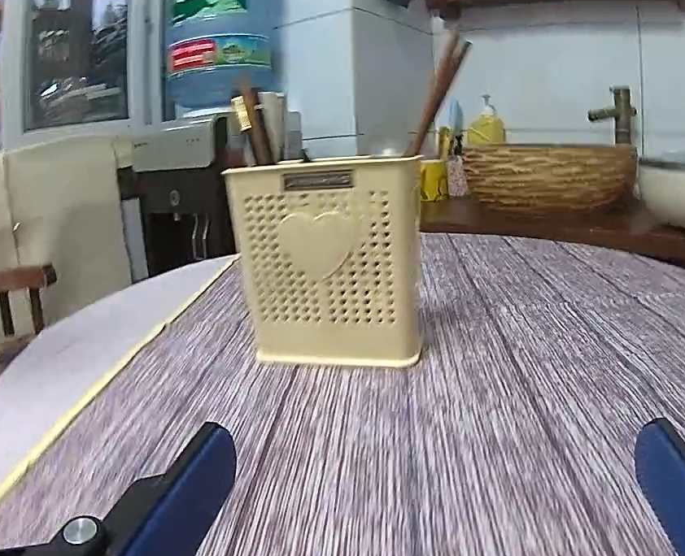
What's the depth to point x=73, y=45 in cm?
102.2 cm

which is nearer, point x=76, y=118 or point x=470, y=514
point x=470, y=514

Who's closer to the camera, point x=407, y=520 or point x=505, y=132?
point x=407, y=520

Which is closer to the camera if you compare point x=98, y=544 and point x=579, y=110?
point x=98, y=544

